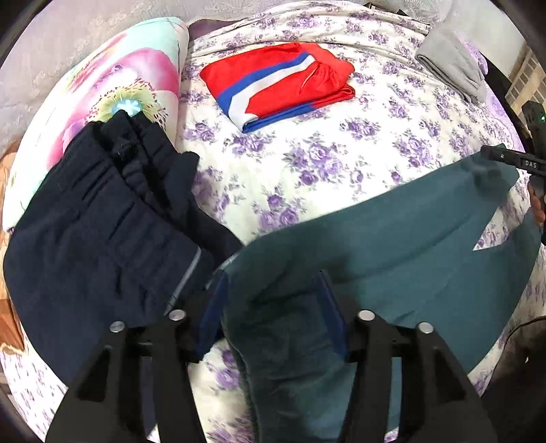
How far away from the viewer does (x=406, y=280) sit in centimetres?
17.4

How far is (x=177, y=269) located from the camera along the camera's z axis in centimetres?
12.0

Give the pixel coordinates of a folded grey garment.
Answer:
(454, 65)

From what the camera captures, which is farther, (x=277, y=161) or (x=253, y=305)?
(x=277, y=161)

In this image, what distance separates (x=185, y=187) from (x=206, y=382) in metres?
0.175

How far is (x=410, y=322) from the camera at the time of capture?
0.161 metres

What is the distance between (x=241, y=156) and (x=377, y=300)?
0.701ft

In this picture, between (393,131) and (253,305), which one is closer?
(253,305)

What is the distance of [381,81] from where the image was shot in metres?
0.298

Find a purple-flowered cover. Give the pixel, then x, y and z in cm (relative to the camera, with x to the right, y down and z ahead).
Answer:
[341, 153], at (8.7, -8.7, 23.8)

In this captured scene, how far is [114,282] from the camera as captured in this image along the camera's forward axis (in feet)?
0.332

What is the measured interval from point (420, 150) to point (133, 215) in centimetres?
34.9

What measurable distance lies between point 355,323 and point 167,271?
0.355 ft

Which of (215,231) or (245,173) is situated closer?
(215,231)

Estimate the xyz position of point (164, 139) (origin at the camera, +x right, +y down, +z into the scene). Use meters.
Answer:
(-0.092, -0.073, 0.154)

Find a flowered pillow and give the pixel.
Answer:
(113,78)

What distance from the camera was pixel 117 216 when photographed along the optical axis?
10.4 cm

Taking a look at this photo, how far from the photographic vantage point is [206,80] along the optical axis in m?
0.290

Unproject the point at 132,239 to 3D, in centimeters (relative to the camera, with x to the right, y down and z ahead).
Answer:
(-8.4, 0.9, 10.8)

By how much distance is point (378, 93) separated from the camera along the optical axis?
0.934 feet
